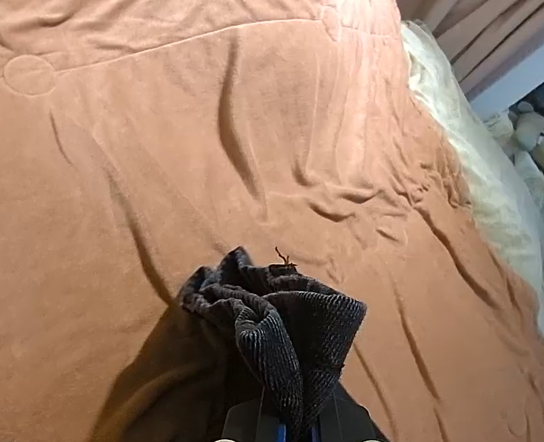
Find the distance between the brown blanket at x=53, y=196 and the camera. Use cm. Depth: 27.0cm.
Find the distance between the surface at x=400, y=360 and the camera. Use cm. Depth: 44.5cm.
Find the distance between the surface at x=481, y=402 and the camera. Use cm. Depth: 50.1cm.
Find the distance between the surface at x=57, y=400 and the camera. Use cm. Depth: 19.6cm.
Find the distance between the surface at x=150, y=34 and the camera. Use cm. Depth: 39.2cm.
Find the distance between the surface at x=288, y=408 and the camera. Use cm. Depth: 8.8cm.
